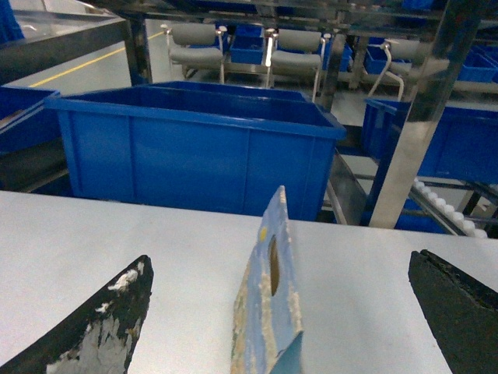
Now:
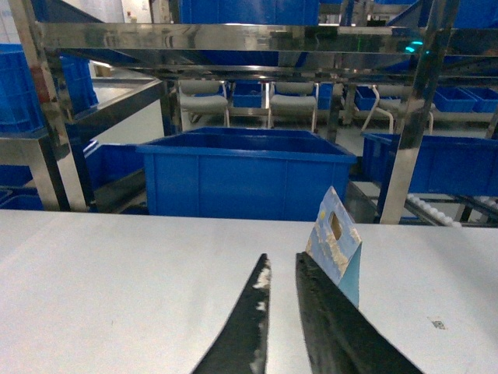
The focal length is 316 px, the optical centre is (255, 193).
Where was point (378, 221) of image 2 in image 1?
[367, 222]
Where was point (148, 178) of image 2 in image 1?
[65, 143]
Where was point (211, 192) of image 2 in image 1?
[148, 167]
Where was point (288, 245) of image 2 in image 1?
[233, 253]
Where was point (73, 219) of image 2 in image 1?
out of view
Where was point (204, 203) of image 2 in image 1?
[139, 181]
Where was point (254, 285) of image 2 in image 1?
on the gripper
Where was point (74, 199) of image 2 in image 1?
out of view
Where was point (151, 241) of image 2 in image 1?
[42, 236]
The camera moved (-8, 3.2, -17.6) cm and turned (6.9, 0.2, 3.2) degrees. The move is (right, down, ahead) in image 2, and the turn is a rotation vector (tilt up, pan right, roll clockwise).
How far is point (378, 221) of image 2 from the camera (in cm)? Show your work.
In image 1: (367, 222)
Lens distortion: small
Corrected for the turn = (367, 222) rotated by (-6.9, -0.2, -3.2) degrees = (370, 254)
Parallax in y = 254 − 221 = 33 px
Pixels from centre = 254 − 193 = 61 px
Depth = (focal length × move down − pixels from centre × move ahead) ÷ parallax = (316 × 3.2 − 61 × (-17.6)) ÷ 33 = (1011.2 − (-1073.6)) ÷ 33 = 2084.8 ÷ 33 = 63.2 cm
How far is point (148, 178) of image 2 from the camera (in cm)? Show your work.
In image 1: (65, 143)
Lens distortion: small
Corrected for the turn = (65, 143) rotated by (-6.9, -0.2, -3.2) degrees = (64, 192)
Parallax in x = 64 − 148 = -84 px
Pixels from centre = 64 − 255 = -191 px
Depth = (focal length × move right − pixels from centre × move ahead) ÷ parallax = (316 × (-8) − (-191) × (-17.6)) ÷ (-84) = (-2528 − 3361.6) ÷ (-84) = -5889.6 ÷ (-84) = 70.1 cm
